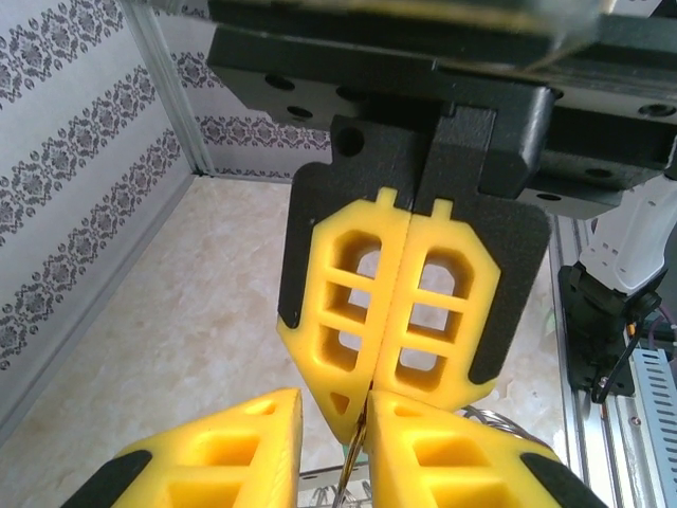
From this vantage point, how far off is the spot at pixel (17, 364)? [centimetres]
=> approximately 60.9 cm
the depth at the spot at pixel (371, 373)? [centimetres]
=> approximately 9.6 cm
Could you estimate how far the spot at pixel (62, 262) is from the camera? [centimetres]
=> approximately 66.6 cm
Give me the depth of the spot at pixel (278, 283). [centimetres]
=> approximately 69.0 cm
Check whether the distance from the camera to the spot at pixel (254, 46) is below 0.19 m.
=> yep
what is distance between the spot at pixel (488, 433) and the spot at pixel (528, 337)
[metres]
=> approximately 0.566 m
